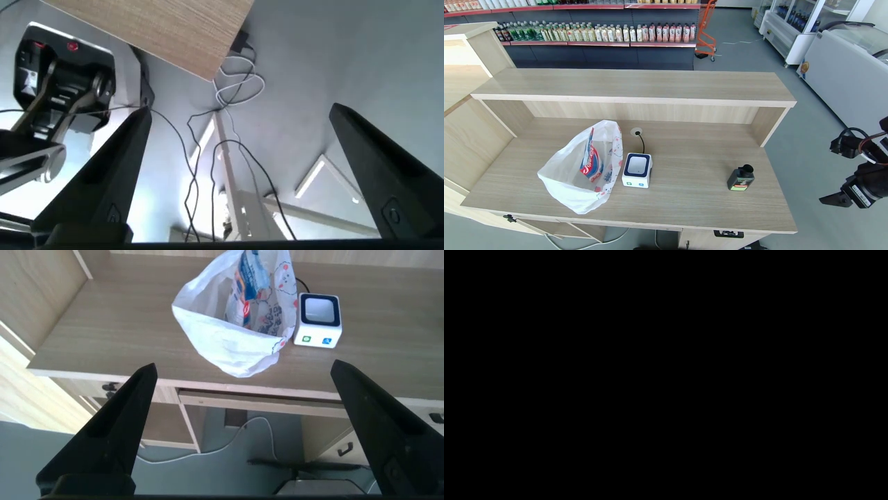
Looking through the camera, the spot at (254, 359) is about 0.460 meters away.
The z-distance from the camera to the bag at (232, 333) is 0.429 meters.
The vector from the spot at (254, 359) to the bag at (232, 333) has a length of 0.072 meters.
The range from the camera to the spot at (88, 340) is 0.547 meters.
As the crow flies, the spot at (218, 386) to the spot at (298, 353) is 0.204 meters.
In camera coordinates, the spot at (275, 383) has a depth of 0.484 meters.
